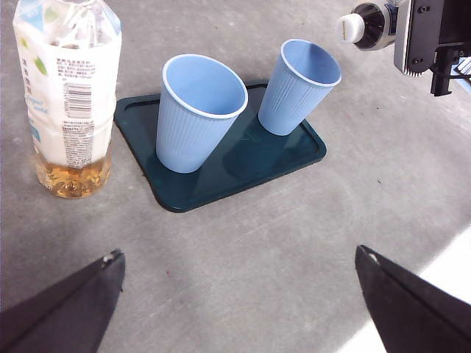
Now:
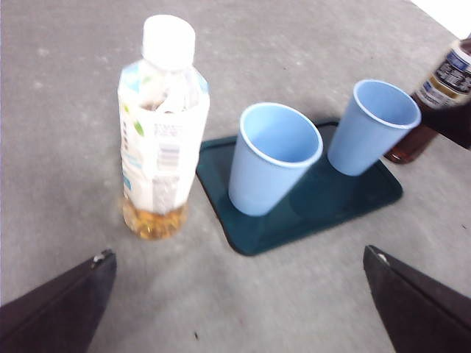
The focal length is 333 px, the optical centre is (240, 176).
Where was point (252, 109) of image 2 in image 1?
[176, 59]
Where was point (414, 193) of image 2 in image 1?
[337, 152]
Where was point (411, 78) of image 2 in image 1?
[340, 45]
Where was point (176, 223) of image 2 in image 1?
[97, 180]
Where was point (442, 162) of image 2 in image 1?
[362, 125]
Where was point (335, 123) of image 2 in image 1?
[266, 85]
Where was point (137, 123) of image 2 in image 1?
[37, 60]
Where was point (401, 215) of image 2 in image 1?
[324, 171]
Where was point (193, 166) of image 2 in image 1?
[109, 112]
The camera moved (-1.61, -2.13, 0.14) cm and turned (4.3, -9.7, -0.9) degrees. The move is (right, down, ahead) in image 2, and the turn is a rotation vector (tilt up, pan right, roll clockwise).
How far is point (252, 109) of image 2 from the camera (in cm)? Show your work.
Match in image 1: (176, 59)
Lens distortion: small
With the camera's turn undone = (176, 59) rotated by (-4.3, 9.7, 0.9) degrees = (236, 88)
Shift in y = 88 - 109 = -21 px
Pixels from centre = 88 - 176 = -88 px
Depth = (focal length * move down - pixels from centre * move ahead) / shift = (333 * (-2.13) - (-88) * 0.14) / (-21) = (-709.29 - (-12.32)) / (-21) = -696.97 / (-21) = 33.2 cm
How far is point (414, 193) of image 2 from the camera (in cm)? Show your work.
Match in image 1: (337, 152)
Lens distortion: small
With the camera's turn undone = (337, 152) rotated by (-4.3, 9.7, 0.9) degrees = (402, 178)
Shift in y = 178 - 193 = -15 px
Pixels from centre = 178 - 176 = 2 px
Depth = (focal length * move down - pixels from centre * move ahead) / shift = (333 * (-2.13) - 2 * 0.14) / (-15) = (-709.29 - 0.28) / (-15) = -709.57 / (-15) = 47.3 cm
